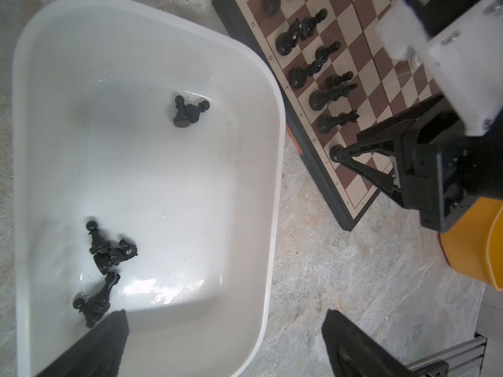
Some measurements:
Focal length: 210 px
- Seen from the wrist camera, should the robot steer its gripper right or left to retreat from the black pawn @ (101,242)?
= right
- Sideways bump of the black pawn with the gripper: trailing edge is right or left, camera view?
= right
